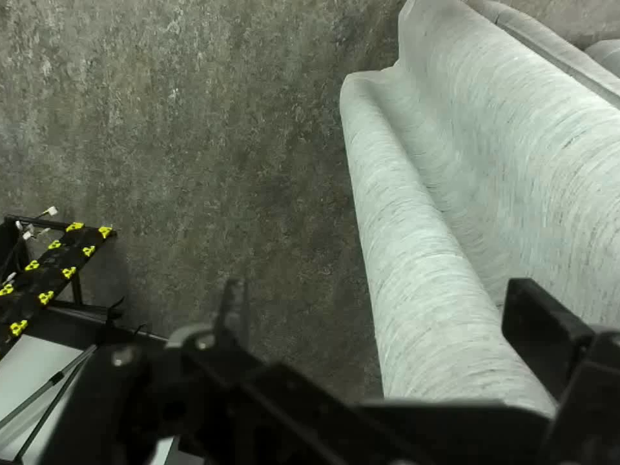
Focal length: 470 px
### Report the depth value at pixel [46, 341].
162 cm

### Please compare pixel [55, 252] and pixel [104, 427] and say which is nearer to the camera.
Pixel [104, 427]

### What is the distance between pixel [104, 427] and pixel [207, 263], measured point to point?
148 cm

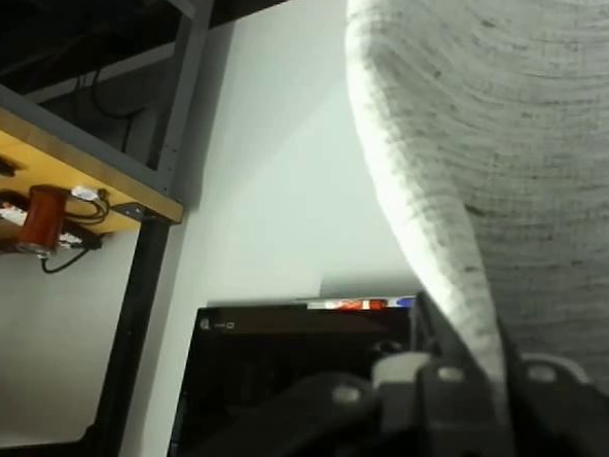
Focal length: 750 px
### Report the depth value at pixel [22, 396].
215 cm

### Please compare pixel [257, 299] and pixel [525, 397] and say which is nearer to the camera.
Pixel [525, 397]

### What is the distance between pixel [0, 44] and pixel [22, 396], measured point to point?
99 cm

